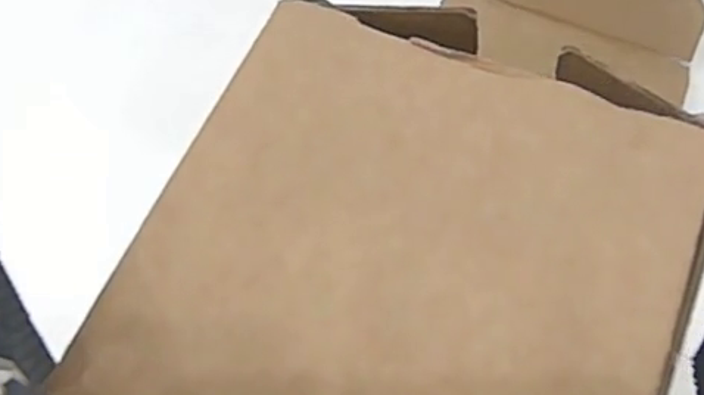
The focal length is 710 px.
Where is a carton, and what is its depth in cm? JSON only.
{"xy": [399, 305], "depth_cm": 9.8}
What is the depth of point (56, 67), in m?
0.230
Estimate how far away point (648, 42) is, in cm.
19.4
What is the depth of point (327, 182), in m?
0.109
